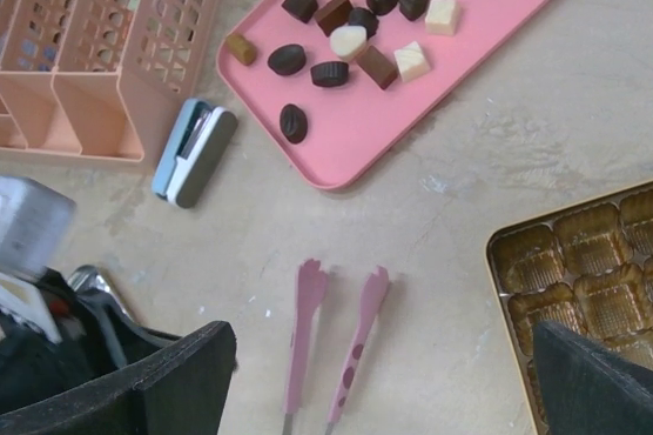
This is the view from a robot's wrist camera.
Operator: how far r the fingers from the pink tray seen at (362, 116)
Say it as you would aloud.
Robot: thirty-four centimetres
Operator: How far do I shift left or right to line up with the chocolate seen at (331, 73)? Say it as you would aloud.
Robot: five centimetres left
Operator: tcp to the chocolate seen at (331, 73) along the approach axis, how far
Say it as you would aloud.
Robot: thirty-four centimetres
